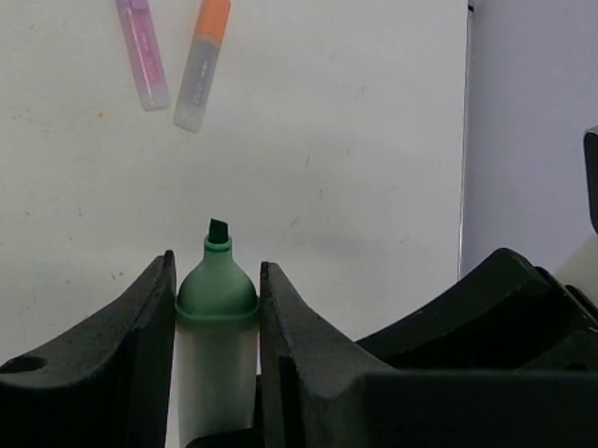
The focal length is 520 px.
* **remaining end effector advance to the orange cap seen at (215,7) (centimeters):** 32
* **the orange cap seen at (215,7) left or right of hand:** left
